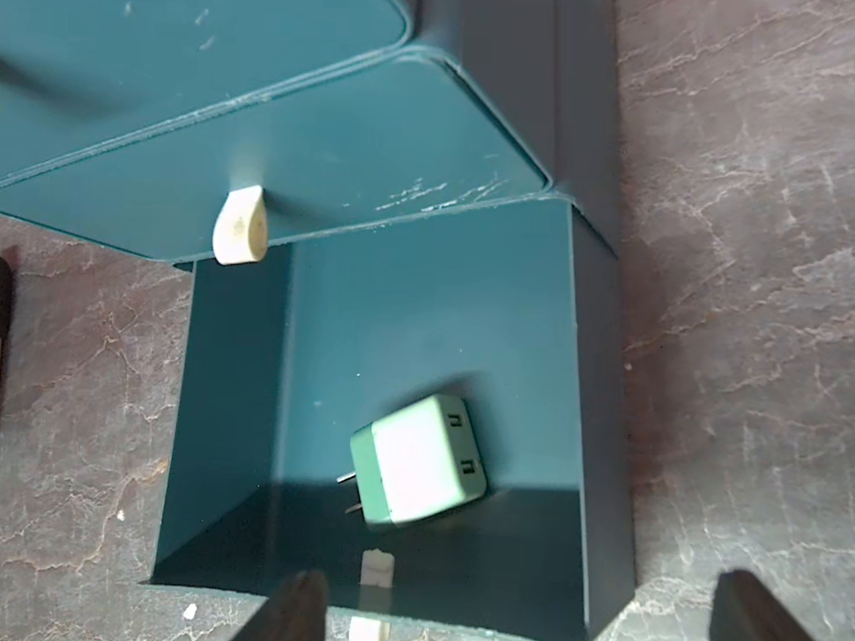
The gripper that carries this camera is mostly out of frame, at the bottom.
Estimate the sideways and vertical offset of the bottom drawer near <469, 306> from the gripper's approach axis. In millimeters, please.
left: 20 mm and down: 47 mm
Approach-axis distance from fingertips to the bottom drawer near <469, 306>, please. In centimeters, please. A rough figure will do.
~18 cm
